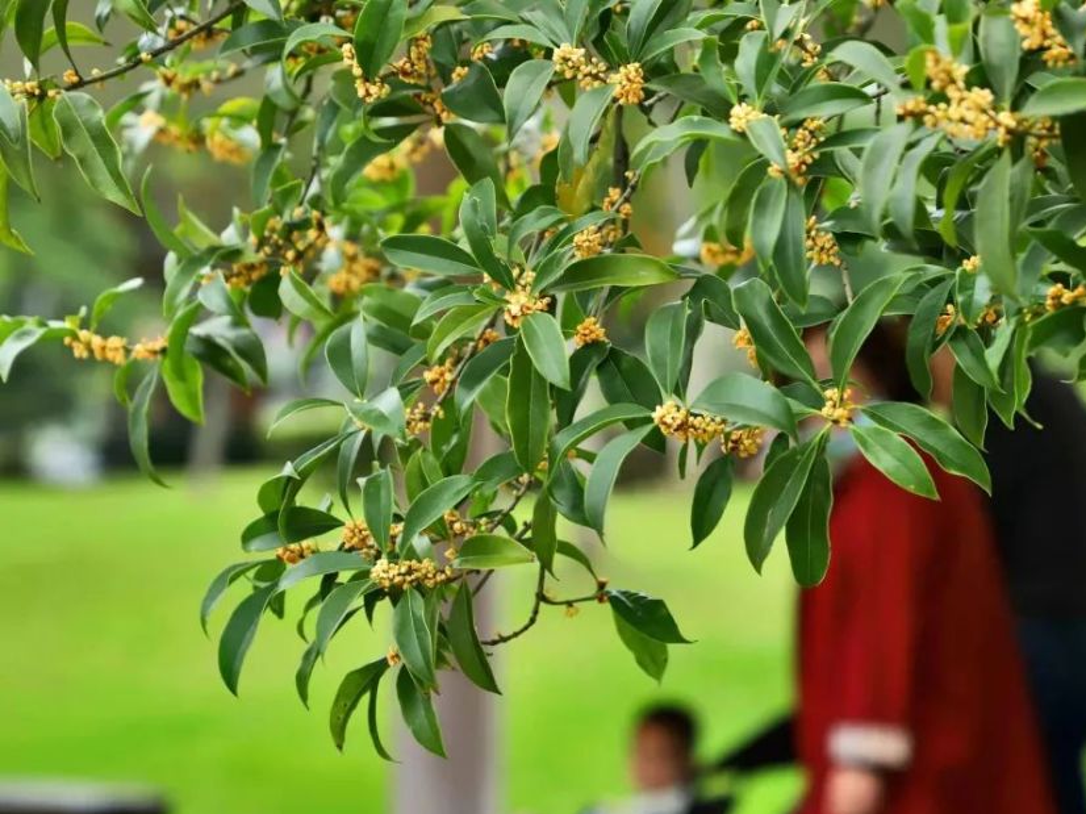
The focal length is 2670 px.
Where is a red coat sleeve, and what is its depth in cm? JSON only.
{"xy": [877, 625], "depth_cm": 396.5}
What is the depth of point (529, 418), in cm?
200.7
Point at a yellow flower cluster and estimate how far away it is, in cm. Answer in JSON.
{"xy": [959, 104], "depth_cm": 183.3}
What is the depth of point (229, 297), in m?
2.354
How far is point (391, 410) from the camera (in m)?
2.080
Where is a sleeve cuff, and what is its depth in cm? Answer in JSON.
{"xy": [871, 746], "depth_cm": 392.7}
